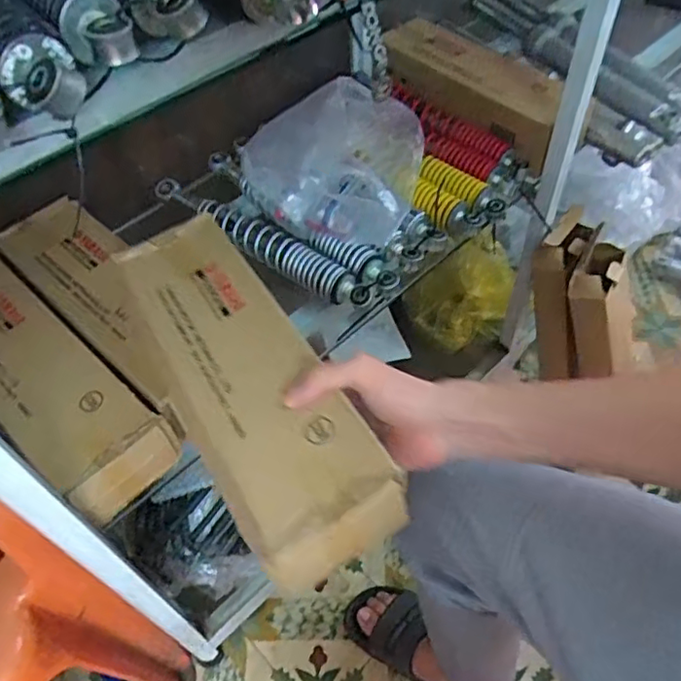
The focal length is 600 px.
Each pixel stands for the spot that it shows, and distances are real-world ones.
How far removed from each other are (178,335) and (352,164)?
28.0cm

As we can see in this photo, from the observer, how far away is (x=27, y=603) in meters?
0.568

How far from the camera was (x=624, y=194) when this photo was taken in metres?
1.094

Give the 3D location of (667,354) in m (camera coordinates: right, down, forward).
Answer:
(0.649, 0.028, 1.191)

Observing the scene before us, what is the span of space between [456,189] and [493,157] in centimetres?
9.0

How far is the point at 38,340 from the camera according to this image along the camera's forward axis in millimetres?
600

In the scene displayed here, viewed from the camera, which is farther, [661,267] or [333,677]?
[661,267]

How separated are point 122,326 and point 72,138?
0.957 feet

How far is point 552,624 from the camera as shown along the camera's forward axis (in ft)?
1.444

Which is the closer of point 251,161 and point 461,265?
point 251,161

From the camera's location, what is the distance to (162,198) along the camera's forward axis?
2.598 feet

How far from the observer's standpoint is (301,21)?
372 mm

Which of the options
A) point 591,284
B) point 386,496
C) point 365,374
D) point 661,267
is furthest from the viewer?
point 661,267

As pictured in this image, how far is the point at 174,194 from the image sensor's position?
793 millimetres

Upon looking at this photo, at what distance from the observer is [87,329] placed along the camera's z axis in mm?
609

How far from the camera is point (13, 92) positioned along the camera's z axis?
0.326 metres

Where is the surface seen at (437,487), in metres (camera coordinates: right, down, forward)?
(0.084, 0.127, 0.519)

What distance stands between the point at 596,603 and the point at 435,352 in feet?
2.181

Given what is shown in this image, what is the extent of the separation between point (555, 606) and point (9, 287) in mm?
604

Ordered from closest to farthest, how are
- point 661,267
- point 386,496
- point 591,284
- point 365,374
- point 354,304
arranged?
1. point 386,496
2. point 365,374
3. point 354,304
4. point 591,284
5. point 661,267

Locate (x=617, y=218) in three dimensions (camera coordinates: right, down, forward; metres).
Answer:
(0.509, -0.224, 1.105)

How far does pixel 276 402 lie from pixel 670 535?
1.027ft

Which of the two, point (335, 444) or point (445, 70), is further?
point (445, 70)
